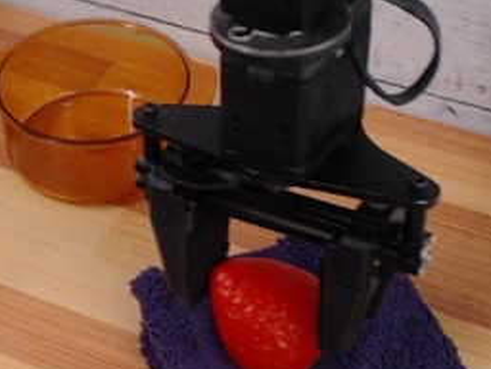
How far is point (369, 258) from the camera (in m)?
0.345
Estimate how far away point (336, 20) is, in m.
0.328
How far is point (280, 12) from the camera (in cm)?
31.8
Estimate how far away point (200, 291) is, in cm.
40.6
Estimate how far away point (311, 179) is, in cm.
34.6
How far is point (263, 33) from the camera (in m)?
0.325
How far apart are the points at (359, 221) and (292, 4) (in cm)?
7.3
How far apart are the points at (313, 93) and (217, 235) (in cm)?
8.5
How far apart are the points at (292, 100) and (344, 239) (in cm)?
4.7
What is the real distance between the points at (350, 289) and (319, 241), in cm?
1.9
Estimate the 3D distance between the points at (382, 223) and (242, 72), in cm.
6.2
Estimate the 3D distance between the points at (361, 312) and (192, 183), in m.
0.068
